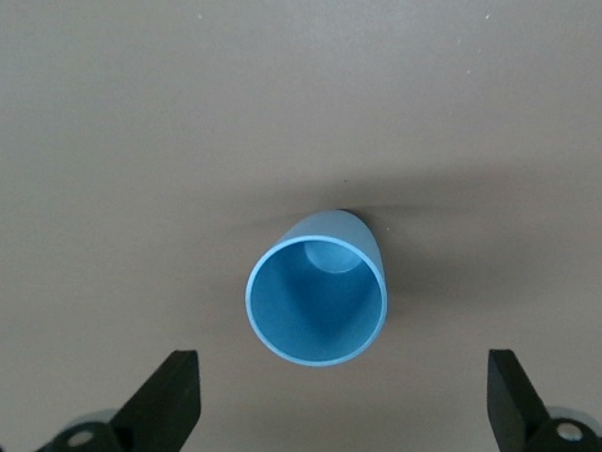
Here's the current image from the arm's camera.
> Is the blue cup on the gripper's line, within 0.03 metres?
Nope
> how far do I still have to push forward to be even with the blue cup
I need it in m. A rough figure will do. Reply in plain English.
The blue cup is 0.16 metres ahead.
